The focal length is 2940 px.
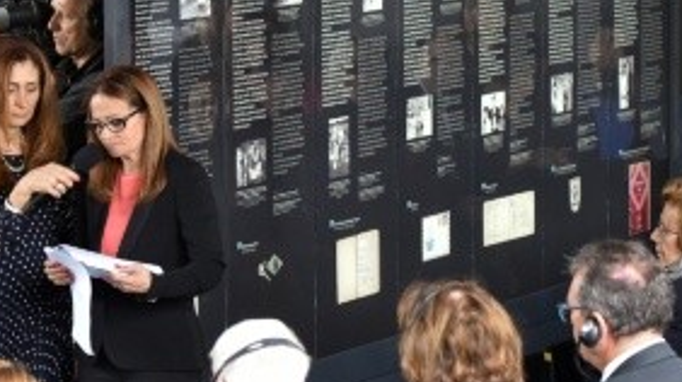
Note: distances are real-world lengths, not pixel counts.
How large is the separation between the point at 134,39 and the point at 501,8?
2.58m

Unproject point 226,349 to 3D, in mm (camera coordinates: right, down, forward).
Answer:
(-228, 314, 5856)

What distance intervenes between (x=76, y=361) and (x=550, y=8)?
367cm

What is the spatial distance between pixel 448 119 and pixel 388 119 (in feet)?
1.46

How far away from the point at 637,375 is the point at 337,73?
395cm

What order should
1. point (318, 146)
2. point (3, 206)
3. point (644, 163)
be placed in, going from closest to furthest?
point (3, 206)
point (318, 146)
point (644, 163)

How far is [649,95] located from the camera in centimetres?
1216

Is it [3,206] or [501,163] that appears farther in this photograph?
[501,163]

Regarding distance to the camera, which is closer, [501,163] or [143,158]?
[143,158]

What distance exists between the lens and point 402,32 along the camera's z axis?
10.3m

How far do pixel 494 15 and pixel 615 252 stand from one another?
4.76 metres

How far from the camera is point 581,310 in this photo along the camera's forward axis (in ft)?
20.1

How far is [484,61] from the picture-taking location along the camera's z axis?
10848 mm

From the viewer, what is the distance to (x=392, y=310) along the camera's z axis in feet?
34.3

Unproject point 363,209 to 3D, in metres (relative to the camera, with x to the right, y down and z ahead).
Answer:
(0.08, 0.06, 10.17)

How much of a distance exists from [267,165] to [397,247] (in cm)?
105

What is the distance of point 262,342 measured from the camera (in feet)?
18.9

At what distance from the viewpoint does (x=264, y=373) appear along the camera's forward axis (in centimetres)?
571

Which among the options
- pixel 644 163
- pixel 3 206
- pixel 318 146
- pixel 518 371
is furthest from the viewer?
pixel 644 163

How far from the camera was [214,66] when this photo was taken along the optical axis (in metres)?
9.11

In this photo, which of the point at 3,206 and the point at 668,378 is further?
the point at 3,206

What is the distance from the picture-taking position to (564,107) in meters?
11.5

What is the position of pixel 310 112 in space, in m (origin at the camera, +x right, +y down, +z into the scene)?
(-0.10, -0.26, 9.76)
